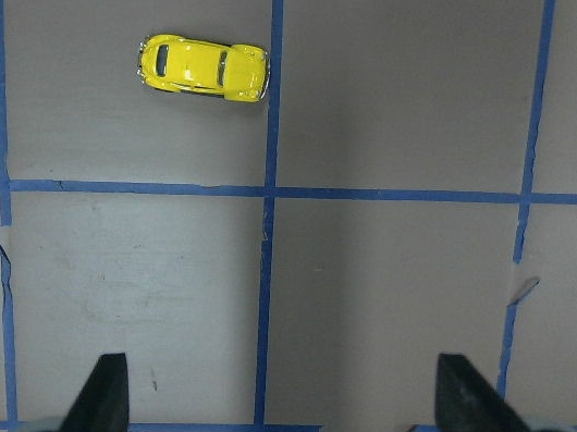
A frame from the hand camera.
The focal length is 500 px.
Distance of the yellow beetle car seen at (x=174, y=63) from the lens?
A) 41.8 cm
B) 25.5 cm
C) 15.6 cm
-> A
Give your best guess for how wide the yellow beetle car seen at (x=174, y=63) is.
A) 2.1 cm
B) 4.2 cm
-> B
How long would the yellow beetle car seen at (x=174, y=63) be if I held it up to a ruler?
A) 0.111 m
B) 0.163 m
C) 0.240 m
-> A
